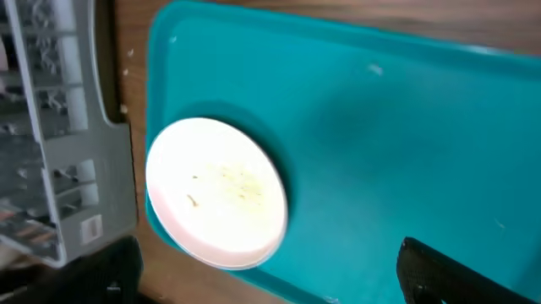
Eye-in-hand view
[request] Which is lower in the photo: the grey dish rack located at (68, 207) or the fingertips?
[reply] The fingertips are lower in the photo.
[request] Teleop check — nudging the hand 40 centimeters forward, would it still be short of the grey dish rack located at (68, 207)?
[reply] nope
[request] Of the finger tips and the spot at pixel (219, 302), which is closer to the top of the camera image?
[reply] The finger tips are nearer the top of the camera image than the spot at pixel (219, 302).
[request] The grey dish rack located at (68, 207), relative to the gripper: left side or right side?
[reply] From what I can see, left.
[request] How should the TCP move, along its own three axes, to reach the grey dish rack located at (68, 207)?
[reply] The gripper should go 23.3 centimeters left, 12.0 centimeters down and 18.7 centimeters forward.
